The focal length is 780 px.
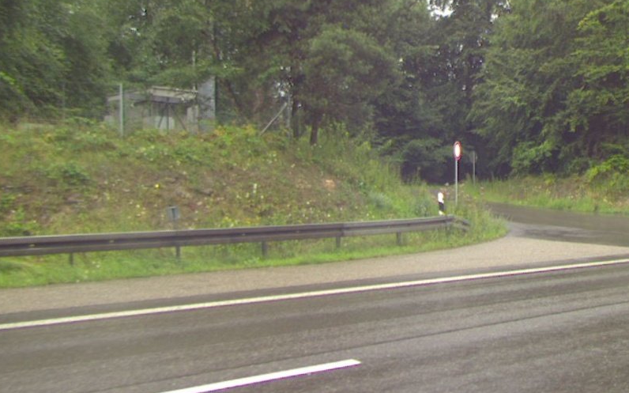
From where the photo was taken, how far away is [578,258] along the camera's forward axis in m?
14.9

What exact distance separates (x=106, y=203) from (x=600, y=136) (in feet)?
105

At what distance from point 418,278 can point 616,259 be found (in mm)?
5102

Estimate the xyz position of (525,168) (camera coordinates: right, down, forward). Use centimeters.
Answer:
(1209, -153, 4402)

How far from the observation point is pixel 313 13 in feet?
72.6

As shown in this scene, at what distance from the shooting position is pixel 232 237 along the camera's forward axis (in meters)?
15.6

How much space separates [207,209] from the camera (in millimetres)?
17572

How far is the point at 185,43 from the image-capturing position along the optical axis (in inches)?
872

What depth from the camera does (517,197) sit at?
3882 centimetres

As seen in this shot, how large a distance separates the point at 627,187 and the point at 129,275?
28.0 metres

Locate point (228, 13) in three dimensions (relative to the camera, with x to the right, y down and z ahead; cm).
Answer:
(-249, -518, 2337)

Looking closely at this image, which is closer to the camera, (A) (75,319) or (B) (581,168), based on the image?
(A) (75,319)

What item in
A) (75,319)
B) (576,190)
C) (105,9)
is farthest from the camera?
(576,190)

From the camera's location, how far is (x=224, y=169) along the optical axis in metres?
18.6

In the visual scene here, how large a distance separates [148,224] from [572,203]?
24582mm

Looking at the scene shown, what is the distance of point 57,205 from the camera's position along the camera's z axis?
15.8 metres

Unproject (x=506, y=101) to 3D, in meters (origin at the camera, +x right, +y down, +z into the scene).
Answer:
(11.40, -5.43, 45.61)

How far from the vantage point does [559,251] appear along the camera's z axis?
16.9m

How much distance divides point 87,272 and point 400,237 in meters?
7.76

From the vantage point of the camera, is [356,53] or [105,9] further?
[105,9]

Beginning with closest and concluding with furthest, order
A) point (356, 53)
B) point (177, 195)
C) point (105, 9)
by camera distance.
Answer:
point (177, 195) < point (356, 53) < point (105, 9)

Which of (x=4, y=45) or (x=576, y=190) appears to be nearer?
(x=4, y=45)

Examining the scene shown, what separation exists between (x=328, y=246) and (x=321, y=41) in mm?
5183
